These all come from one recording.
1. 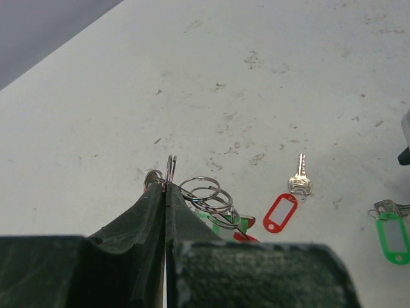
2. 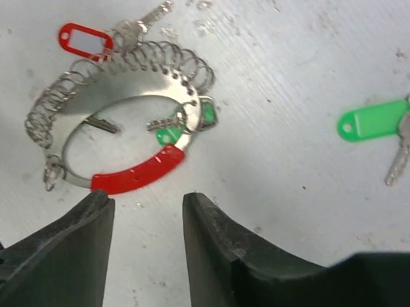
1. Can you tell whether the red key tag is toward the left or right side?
left
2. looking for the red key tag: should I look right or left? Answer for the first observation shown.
right
